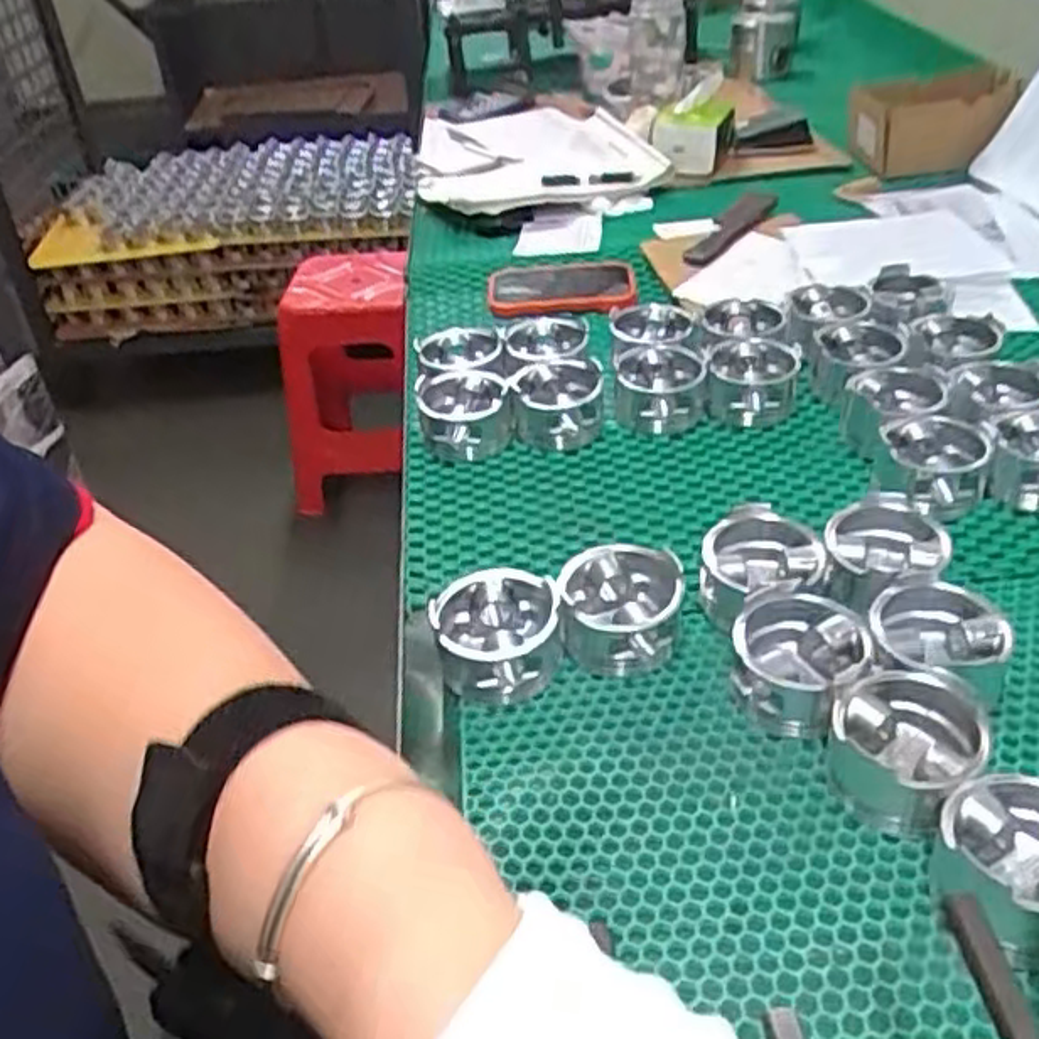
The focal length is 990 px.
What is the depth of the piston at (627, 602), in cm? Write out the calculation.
Edges: (620, 543), (620, 677)
Real span ≈ 8.6 cm
Span in pixels = 677 - 543 = 134 px
Distance = focal length × real span / span in pixels = 990 × 8.6 / 134 = 63.5 cm
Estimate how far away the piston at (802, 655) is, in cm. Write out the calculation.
Edges: (802, 592), (802, 739)
Real span ≈ 8.8 cm
Span in pixels = 739 - 592 = 147 px
Distance = focal length × real span / span in pixels = 990 × 8.8 / 147 = 59.3 cm
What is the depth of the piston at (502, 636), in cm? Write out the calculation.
Edges: (496, 567), (495, 704)
Real span ≈ 8.8 cm
Span in pixels = √((496 - 495)² + (704 - 567)²) = 137 px
Distance = focal length × real span / span in pixels = 990 × 8.8 / 137 = 63.6 cm
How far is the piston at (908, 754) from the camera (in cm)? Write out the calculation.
Edges: (907, 670), (907, 838)
Real span ≈ 9.2 cm
Span in pixels = 838 - 670 = 168 px
Distance = focal length × real span / span in pixels = 990 × 9.2 / 168 = 54.2 cm
